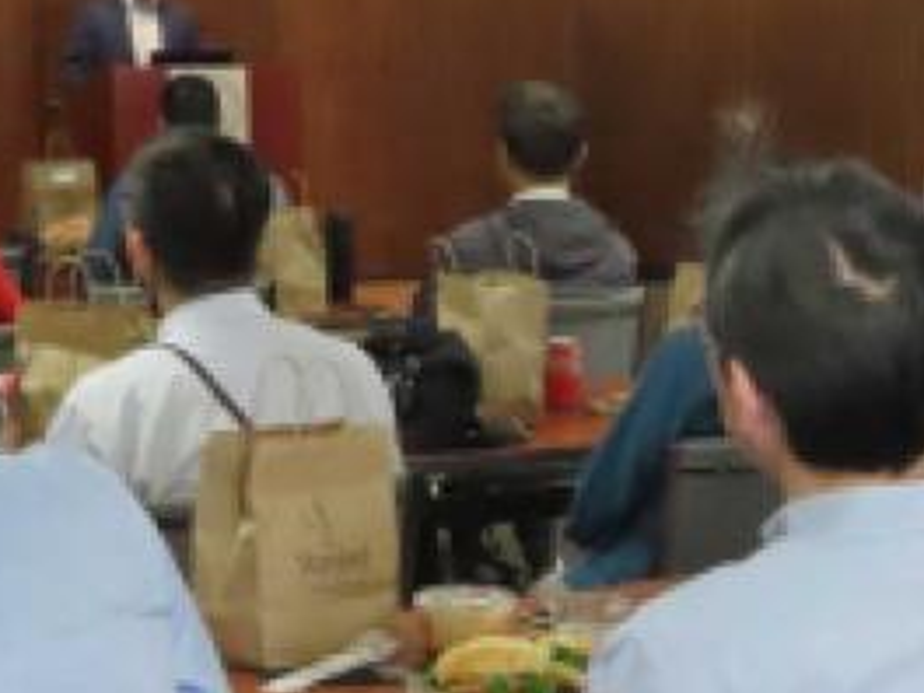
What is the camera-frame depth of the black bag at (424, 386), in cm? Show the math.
Edge pixels: (406, 319), (457, 450)
Real span across the view ~ 25.5 cm
Span in pixels = sqrt((457 - 406)**2 + (450 - 319)**2) = 141 px
Focal length ~ 2510 px
Distance = focal length * real span / span in pixels = 2510 * 25.5 / 141 = 453.9 cm
